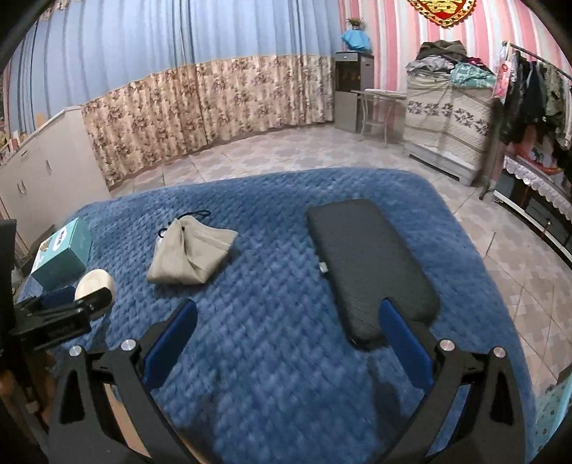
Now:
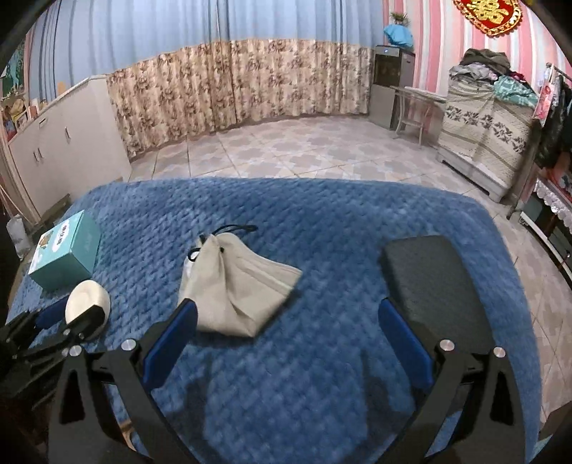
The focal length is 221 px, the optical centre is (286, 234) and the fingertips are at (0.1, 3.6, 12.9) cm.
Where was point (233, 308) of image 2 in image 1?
[189, 263]
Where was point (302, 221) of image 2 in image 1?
[245, 204]
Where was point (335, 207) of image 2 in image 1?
[271, 191]
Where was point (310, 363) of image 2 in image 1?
[248, 300]
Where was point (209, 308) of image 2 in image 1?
[171, 262]
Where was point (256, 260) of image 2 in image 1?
[206, 229]
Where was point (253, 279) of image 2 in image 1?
[204, 243]
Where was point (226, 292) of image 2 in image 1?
[184, 253]
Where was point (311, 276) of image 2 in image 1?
[250, 240]
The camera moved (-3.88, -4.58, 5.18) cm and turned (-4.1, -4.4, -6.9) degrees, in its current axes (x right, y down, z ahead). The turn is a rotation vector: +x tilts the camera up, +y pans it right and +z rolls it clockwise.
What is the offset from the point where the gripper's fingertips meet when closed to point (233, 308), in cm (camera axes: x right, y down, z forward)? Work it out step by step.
Match in image 1: (189, 263)
Lens distortion: small
Corrected for the turn = (189, 263) rotated by (4.1, 4.4, 6.9) degrees = (207, 236)
Parallax in y = 236 - 308 = -72 px
Pixels from centre = 236 - 234 = 2 px
Depth = (focal length * move down - pixels from centre * move ahead) / parallax = (221 * (-4.58) - 2 * 5.18) / (-72) = (-1012.18 - 10.36) / (-72) = -1022.54 / (-72) = 14.2 cm
Right of the camera: about -3.7 cm
Down from the camera: about 5.1 cm
From the fingertips = (right, down, depth) - fingertips = (-3.7, 5.1, 14.2) - (0.1, 3.6, 12.9) = (-3.8, 1.5, 1.3) cm
Between the fingers? maybe
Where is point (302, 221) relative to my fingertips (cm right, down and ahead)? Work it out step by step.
Match in image 1: (245, 204)
Lens distortion: small
Corrected for the turn = (245, 204) rotated by (4.1, 4.4, 6.9) degrees = (267, 184)
Parallax in y = 184 - 221 = -37 px
Pixels from centre = 184 - 234 = -50 px
Depth = (focal length * move down - pixels from centre * move ahead) / parallax = (221 * (-4.58) - (-50) * 5.18) / (-37) = (-1012.18 - (-259)) / (-37) = -753.18 / (-37) = 20.4 cm
Right of the camera = (x - centre x) * depth / focal length = (302 - 286) * 20.4 / 221 = 1.5 cm
Down from the camera = (y - centre y) * depth / focal length = (221 - 234) * 20.4 / 221 = -1.2 cm
From the fingertips = (right, down, depth) - fingertips = (1.5, -1.2, 20.4) - (0.1, 3.6, 12.9) = (1.4, -4.8, 7.5) cm
Between the fingers? no
